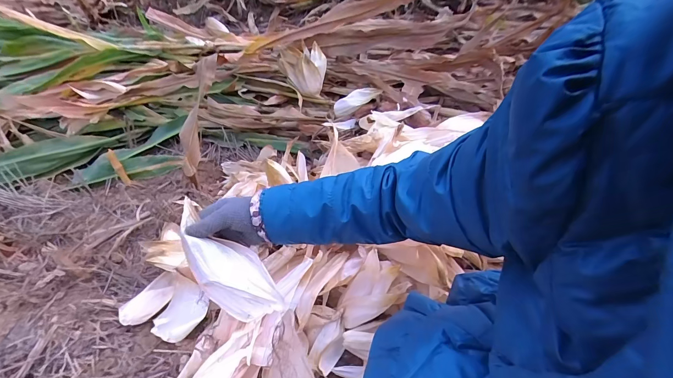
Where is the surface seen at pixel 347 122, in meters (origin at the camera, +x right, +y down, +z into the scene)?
(0.040, -0.237, 1.092)

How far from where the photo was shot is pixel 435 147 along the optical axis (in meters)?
0.785

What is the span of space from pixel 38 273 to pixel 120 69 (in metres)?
0.985

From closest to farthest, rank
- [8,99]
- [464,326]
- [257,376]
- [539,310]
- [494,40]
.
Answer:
1. [539,310]
2. [464,326]
3. [257,376]
4. [8,99]
5. [494,40]

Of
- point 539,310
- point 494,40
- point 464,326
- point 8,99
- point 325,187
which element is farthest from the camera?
point 494,40

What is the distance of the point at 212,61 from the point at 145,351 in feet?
3.043

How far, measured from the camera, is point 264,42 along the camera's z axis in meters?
1.408

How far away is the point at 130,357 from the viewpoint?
2.104 ft

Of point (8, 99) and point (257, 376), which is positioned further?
point (8, 99)

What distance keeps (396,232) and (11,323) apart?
0.967 m

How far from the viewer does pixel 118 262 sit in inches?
34.03

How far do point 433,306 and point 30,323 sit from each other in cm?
92.7

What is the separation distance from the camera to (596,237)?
151mm

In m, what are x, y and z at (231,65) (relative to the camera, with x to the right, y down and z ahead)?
(-0.445, -0.526, 1.304)

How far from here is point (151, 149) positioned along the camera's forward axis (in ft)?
3.985

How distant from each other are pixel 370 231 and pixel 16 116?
4.589 feet

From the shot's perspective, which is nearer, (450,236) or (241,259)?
(450,236)

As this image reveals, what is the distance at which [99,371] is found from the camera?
0.617 metres

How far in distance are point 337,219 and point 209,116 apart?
1020 mm

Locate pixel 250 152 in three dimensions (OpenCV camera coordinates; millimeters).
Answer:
(-331, -141, 1181)

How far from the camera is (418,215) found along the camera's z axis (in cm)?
29.9

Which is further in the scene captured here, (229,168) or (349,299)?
(229,168)

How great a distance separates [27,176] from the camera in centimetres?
110.4
